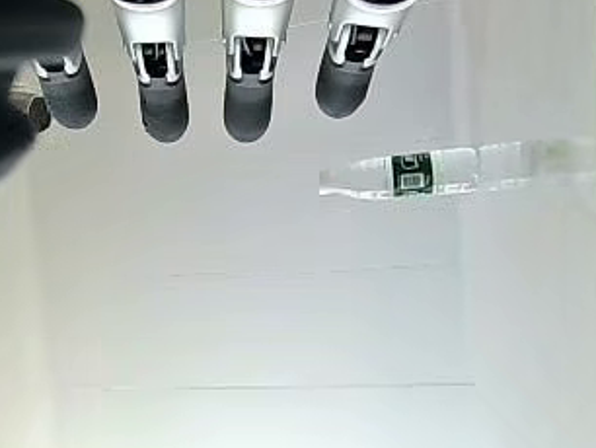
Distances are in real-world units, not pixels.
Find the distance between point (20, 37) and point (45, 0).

0.6cm

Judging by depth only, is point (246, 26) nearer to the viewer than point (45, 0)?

Nope

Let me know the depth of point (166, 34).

14.8cm

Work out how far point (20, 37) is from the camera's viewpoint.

5.6cm

